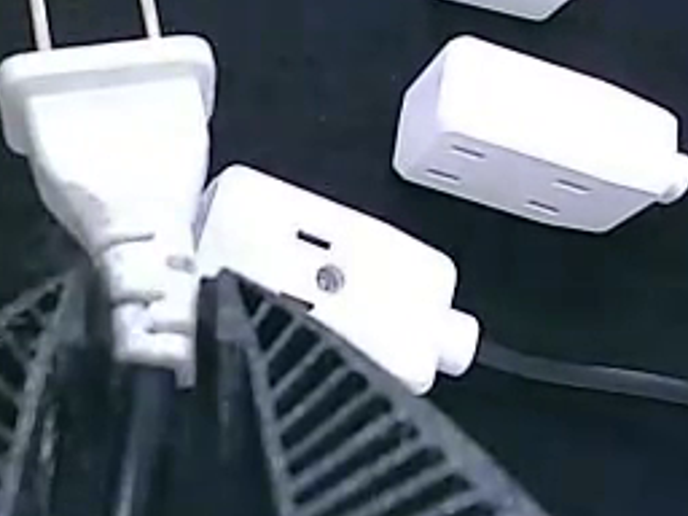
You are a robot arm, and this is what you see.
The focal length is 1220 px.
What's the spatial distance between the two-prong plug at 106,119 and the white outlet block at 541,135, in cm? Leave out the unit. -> 11.7
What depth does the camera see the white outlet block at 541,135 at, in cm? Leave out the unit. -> 22.7
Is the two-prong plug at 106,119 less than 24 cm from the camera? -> Yes.
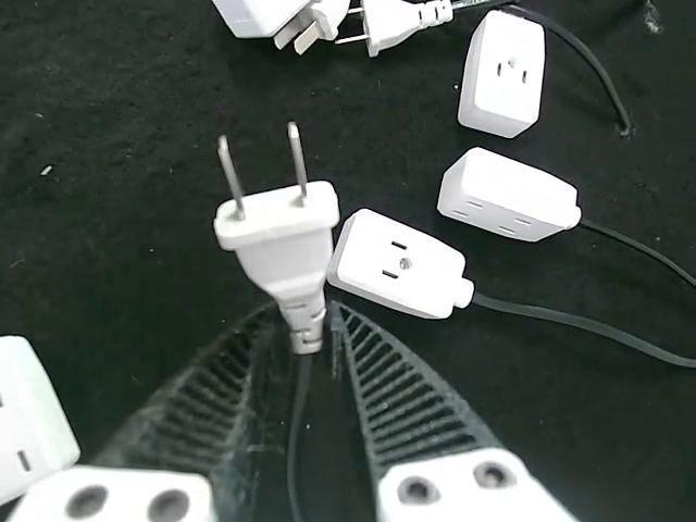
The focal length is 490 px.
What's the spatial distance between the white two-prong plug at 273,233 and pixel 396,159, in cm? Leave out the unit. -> 12.1
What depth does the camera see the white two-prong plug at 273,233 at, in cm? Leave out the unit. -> 10.2
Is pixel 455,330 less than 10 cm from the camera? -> No.
